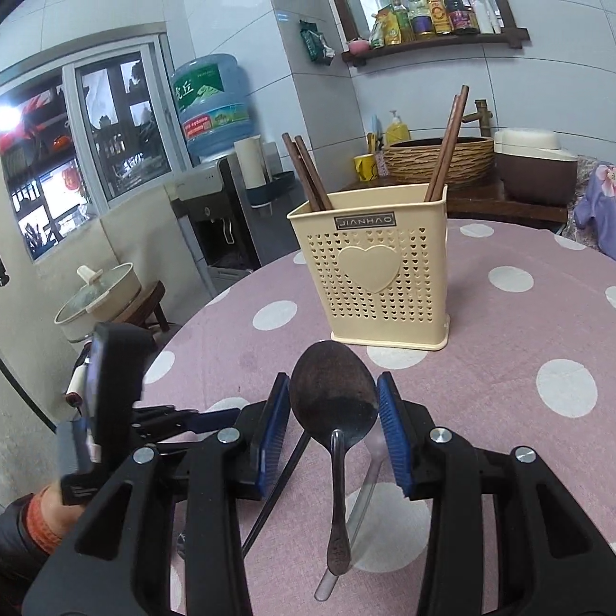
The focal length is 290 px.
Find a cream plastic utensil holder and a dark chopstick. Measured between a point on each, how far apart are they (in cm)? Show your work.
Cream plastic utensil holder: at (375, 253), depth ~ 24.7 cm
Dark chopstick: at (259, 520), depth ~ 17.5 cm
Difference in the image plane ~ 23.1 cm
Depth difference = 24.7 - 17.5 = 7.2 cm
Distance = sqrt(difference in the image plane**2 + depth difference**2) = sqrt(23.1**2 + 7.2**2) = 24.2 cm
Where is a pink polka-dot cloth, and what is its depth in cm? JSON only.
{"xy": [565, 356], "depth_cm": 22.6}
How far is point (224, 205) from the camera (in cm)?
88.8
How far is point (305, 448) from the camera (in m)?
0.23
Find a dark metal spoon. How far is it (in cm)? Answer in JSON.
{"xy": [333, 390], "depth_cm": 11.0}
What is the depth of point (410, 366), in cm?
28.0
